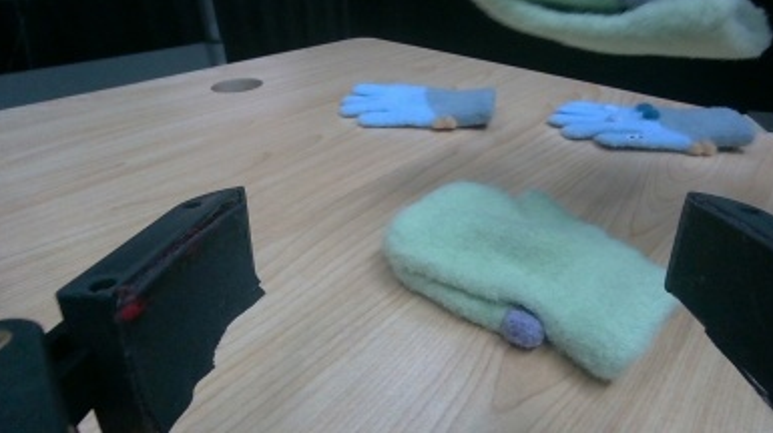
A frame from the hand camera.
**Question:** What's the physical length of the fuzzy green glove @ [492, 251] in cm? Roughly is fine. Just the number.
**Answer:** 11

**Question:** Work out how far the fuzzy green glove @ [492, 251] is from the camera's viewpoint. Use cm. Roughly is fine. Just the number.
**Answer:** 18

